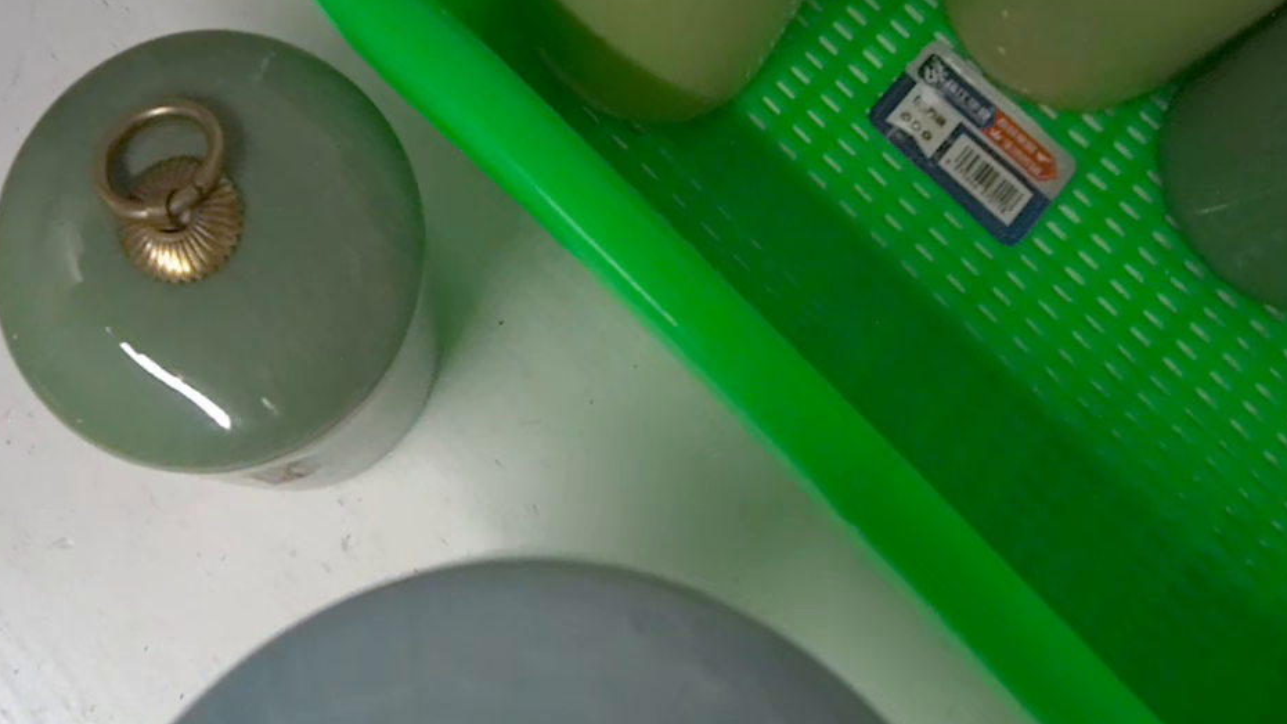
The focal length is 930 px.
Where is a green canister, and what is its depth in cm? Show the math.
Pixel: (208, 230)
Endpoints: (189, 34), (226, 475)
Size in pixels = sqrt((226 - 189)^2 + (475 - 34)^2) = 443 px
Actual size ≈ 7.8 cm
Distance = focal length * actual size / size in pixels = 930 * 7.8 / 443 = 16.4 cm
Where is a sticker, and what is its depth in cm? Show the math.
Pixel: (947, 114)
Endpoints: (901, 75), (1050, 208)
Size in pixels = sqrt((1050 - 901)^2 + (208 - 75)^2) = 200 px
Actual size ≈ 5.6 cm
Distance = focal length * actual size / size in pixels = 930 * 5.6 / 200 = 26.0 cm
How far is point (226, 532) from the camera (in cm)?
24.7
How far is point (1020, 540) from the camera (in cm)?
25.2
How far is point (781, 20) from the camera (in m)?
0.228
